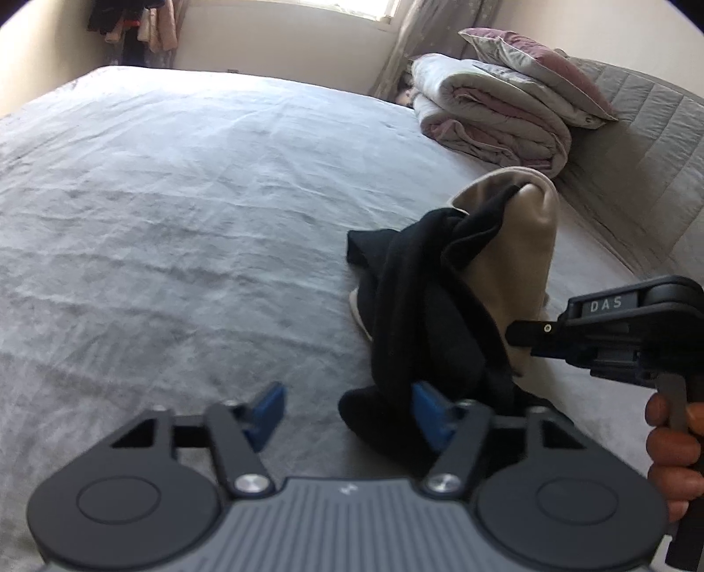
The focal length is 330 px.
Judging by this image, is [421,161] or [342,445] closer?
[342,445]

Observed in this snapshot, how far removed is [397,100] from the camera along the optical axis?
5.855ft

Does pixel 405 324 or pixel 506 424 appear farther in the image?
pixel 405 324

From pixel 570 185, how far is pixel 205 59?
2376 millimetres

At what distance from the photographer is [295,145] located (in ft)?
1.677

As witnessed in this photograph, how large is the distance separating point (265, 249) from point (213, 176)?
0.544 ft

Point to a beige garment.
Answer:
(515, 246)

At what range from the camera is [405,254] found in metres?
0.184

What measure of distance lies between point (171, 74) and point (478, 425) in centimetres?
144.7

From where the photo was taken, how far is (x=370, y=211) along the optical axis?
1.325ft

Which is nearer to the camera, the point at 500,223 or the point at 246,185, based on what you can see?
the point at 500,223

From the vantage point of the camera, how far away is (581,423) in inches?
9.72

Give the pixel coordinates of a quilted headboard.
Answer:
[642, 159]

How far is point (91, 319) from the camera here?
18.8cm

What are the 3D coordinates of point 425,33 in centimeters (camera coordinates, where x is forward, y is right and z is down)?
(155.5, 51.2, -183.4)

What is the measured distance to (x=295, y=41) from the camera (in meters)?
1.680

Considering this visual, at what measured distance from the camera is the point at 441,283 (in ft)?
0.576

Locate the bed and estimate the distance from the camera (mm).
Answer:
(175,198), 317 mm

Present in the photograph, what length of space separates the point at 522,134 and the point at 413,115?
0.455 m

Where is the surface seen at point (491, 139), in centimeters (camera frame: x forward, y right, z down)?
(83.7, 43.7, -51.9)

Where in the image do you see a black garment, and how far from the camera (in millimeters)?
(418, 308), 168 millimeters
